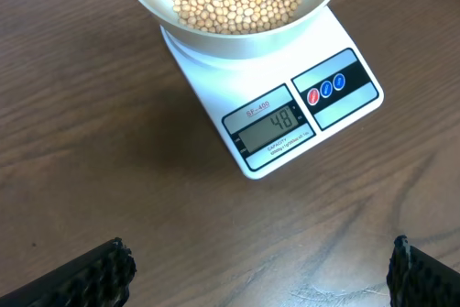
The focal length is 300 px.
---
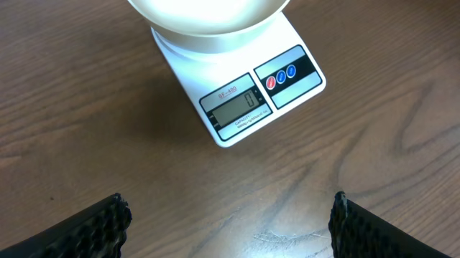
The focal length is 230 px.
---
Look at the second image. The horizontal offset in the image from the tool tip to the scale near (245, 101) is 0.6 inches right.
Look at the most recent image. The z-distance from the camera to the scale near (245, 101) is 10.4 inches.
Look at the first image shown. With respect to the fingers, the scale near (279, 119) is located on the right.
